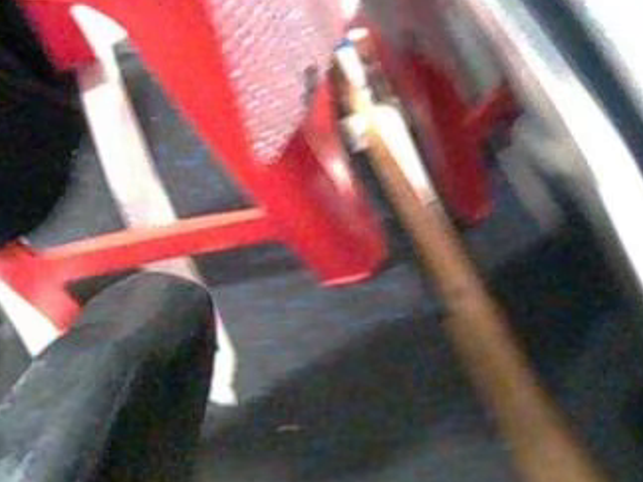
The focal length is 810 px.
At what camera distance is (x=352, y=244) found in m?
0.716

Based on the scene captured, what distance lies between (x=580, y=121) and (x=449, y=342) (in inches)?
21.67

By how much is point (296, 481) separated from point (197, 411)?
668 millimetres

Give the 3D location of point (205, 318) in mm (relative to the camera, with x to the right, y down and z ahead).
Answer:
(-12, 8, 84)

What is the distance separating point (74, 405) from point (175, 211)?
72.8cm

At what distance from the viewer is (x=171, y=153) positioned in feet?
2.640

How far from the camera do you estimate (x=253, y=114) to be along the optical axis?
19.32 inches

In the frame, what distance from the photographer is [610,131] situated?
19.5 centimetres

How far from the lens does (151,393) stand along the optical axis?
0.074 metres

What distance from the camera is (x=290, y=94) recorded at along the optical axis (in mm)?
511

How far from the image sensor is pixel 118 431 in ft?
0.227

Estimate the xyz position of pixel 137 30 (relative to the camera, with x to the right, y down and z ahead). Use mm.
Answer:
(-86, -99, 388)

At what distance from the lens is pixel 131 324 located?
0.077 meters

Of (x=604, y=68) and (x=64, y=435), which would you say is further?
(x=604, y=68)

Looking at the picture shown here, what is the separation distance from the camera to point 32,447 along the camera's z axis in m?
0.065

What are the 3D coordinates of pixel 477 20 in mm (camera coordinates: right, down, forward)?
(47, -66, 235)

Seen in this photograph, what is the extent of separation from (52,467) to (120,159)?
0.779 metres

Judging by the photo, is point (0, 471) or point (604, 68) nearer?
point (0, 471)

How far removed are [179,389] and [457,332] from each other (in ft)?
2.207
